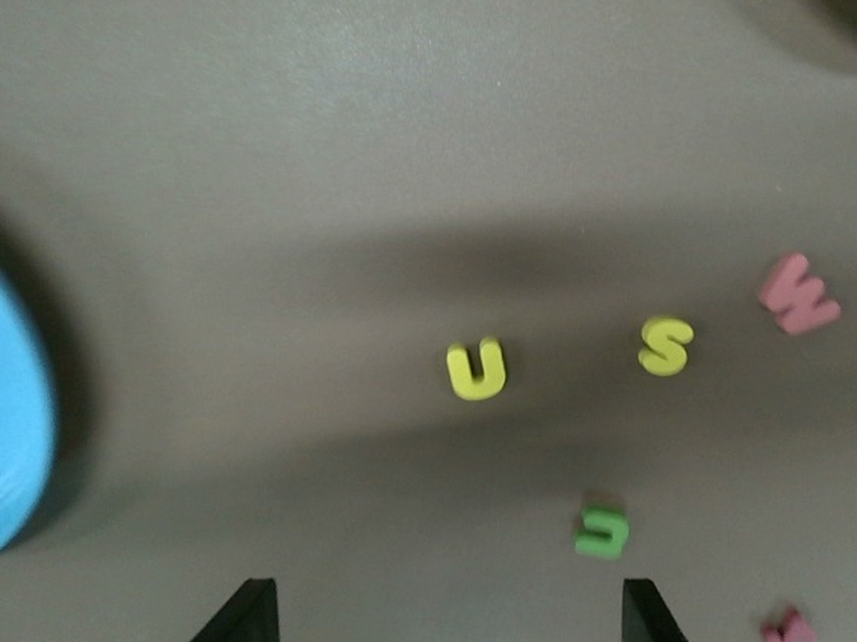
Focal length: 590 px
### From the fingertips, how far forward (along the gripper axis) is the blue plate located at (x=27, y=408)?
Roughly 6.6 cm

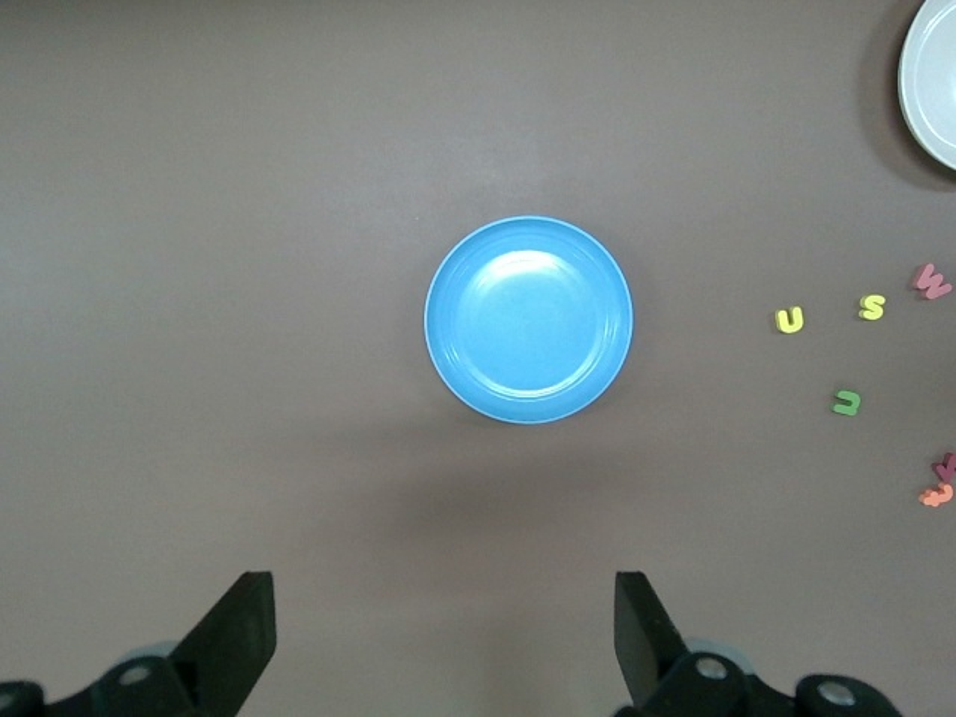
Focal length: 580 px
### From the fingertips, how far forward (along the gripper axis) is the blue plate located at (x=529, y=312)?
Roughly 41.1 cm

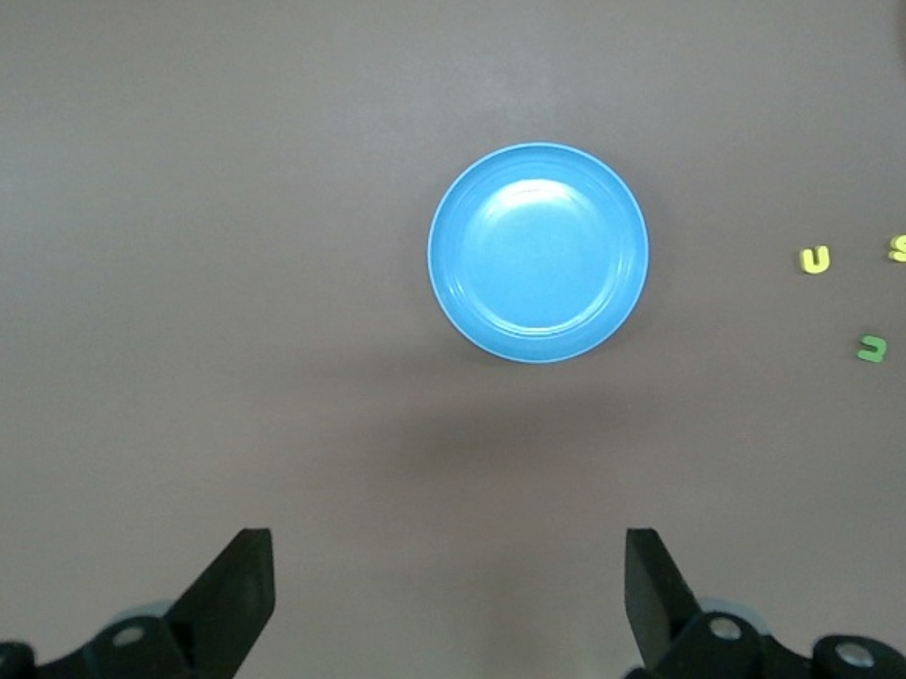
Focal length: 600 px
### From the fingertips, how far forward (along the gripper axis) is the blue plate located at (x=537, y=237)?
Roughly 39.9 cm

